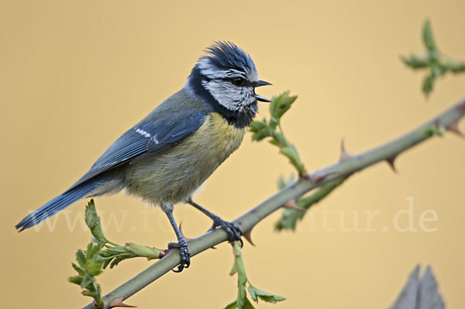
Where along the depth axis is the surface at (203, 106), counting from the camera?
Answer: roughly 29.5 cm
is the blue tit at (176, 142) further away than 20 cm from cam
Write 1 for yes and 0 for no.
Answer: 1
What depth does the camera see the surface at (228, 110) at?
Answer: roughly 28.9 cm
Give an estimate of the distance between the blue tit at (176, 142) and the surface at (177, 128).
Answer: roughly 0.6 cm
